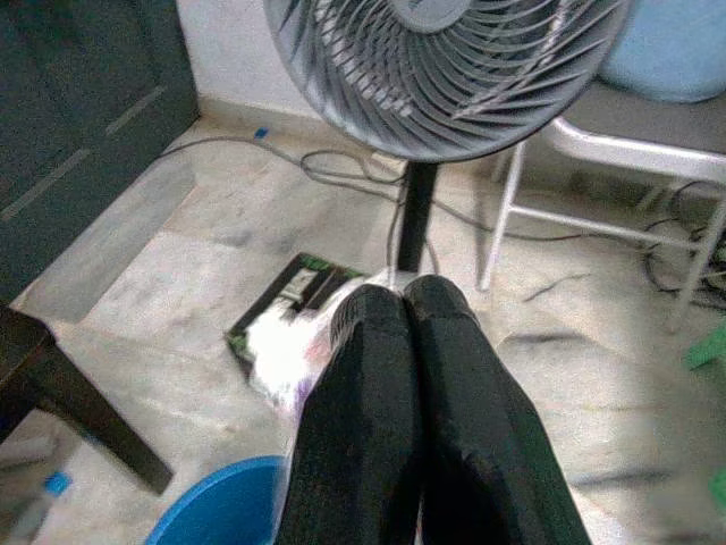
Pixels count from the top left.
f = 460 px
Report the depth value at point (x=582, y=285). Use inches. 39.3
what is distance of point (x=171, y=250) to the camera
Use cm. 102.1
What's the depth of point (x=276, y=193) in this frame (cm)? 115.3
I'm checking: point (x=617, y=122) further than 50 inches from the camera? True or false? false
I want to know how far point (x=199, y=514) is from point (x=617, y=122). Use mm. 827
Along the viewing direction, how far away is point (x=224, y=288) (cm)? 96.3
